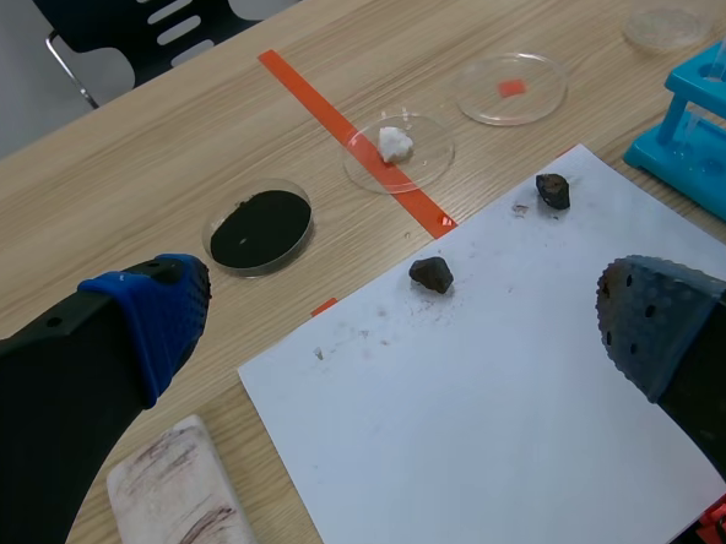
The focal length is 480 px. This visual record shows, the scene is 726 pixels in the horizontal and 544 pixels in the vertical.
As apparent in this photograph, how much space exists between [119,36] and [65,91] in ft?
0.530

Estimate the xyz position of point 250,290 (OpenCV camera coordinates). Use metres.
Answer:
(-0.082, 0.014, 0.350)

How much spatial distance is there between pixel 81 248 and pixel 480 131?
1.151 feet

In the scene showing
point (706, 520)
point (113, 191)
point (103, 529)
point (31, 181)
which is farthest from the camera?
point (31, 181)

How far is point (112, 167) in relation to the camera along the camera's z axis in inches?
18.31

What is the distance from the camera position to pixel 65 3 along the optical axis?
2.865 feet

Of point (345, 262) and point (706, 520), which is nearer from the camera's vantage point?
point (706, 520)

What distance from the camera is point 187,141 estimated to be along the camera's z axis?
465 millimetres

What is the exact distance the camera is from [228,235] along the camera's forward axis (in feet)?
1.252

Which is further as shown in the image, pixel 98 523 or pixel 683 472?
pixel 98 523

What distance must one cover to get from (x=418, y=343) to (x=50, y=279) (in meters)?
0.312

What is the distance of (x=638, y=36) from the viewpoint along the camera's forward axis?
0.422 meters

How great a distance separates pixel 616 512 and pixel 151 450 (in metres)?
0.253

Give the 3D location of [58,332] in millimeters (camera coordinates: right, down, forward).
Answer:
(-45, 9, 71)

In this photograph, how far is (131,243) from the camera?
1.317ft

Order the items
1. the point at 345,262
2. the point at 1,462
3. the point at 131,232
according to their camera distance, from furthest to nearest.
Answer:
1. the point at 131,232
2. the point at 345,262
3. the point at 1,462

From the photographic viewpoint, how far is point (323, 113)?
1.471ft

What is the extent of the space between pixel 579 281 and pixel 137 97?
0.485m

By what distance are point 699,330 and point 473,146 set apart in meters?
0.327

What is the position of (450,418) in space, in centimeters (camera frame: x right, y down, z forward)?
(5.0, 8.3, 27.3)

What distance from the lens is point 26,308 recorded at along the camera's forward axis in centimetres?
38.4

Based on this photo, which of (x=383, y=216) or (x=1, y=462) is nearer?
(x=1, y=462)

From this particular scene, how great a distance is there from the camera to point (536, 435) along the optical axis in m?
0.260
